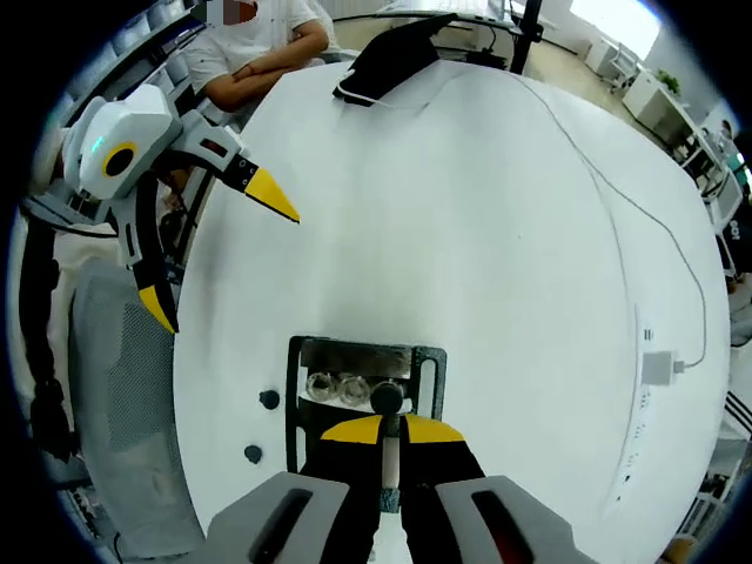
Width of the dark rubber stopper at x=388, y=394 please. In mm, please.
19 millimetres

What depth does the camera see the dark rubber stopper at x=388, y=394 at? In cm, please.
13.8 centimetres

